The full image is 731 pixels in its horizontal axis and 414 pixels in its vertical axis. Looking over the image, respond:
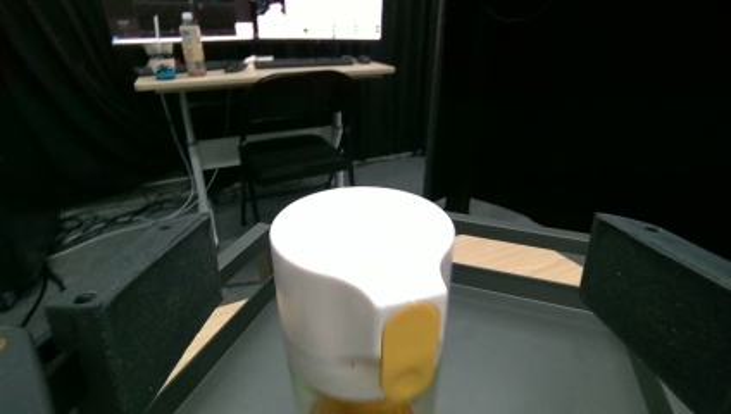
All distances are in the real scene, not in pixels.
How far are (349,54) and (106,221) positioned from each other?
1550 mm

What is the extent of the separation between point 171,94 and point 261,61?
53.4 cm

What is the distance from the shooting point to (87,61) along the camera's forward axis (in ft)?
5.529

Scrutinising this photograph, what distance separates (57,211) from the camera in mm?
1863

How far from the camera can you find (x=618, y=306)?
0.077m

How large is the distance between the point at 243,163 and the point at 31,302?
928mm

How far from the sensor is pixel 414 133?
2.822m

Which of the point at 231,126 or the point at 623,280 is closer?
the point at 623,280

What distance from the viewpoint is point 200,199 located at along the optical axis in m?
1.921

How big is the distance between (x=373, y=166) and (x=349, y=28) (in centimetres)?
104.5

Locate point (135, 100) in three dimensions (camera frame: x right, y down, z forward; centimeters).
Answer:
(-114.3, -53.4, 185.2)

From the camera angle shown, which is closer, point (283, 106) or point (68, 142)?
point (283, 106)

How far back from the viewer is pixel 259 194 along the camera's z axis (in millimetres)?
2153

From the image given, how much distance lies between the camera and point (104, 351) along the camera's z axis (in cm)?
6.8

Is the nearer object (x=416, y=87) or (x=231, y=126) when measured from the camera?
(x=231, y=126)

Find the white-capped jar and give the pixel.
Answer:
(362, 294)

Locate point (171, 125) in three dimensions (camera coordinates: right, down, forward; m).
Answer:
(-1.009, -0.433, 1.946)

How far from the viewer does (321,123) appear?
2.212 m
